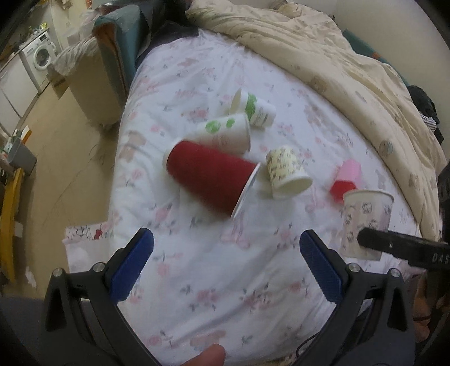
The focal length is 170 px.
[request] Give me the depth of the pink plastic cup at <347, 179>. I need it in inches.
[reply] 10.5
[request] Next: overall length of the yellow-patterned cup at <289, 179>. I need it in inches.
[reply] 3.4
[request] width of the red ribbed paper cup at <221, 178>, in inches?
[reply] 2.7
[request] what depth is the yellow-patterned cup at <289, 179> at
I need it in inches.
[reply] 9.4
